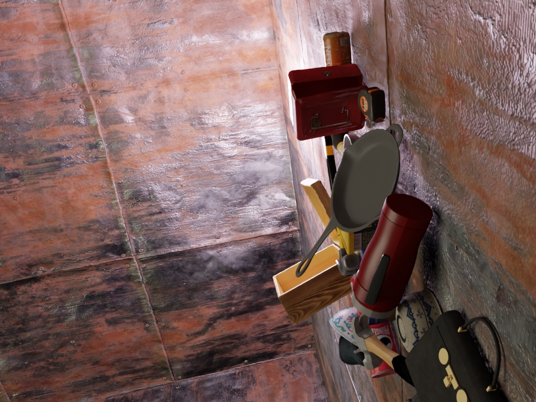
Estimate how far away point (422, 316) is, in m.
0.836
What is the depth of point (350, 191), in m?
0.925
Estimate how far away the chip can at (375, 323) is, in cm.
119.7
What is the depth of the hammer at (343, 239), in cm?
114.9
